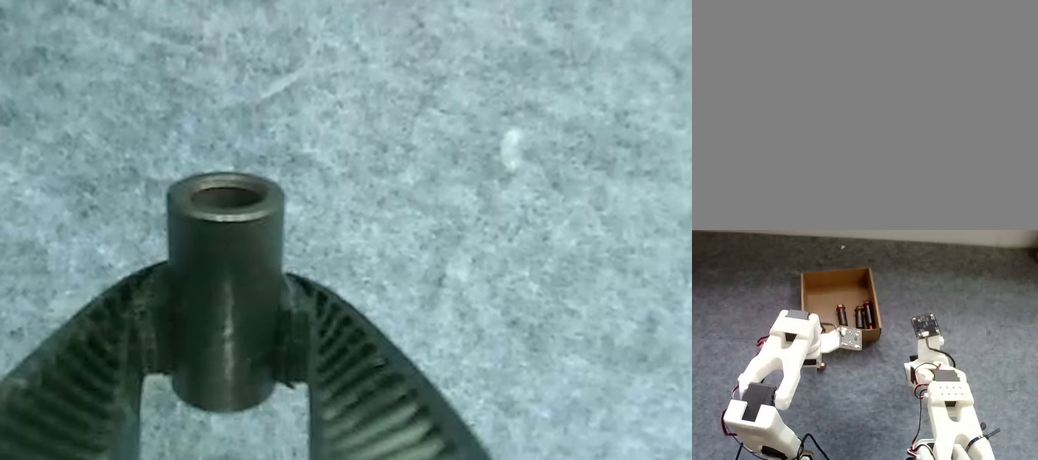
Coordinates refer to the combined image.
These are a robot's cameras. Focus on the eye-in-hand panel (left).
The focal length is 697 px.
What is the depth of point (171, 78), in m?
0.15
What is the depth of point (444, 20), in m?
0.16
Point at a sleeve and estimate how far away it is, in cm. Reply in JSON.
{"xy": [224, 246], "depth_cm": 10.4}
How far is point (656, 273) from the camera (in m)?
0.16
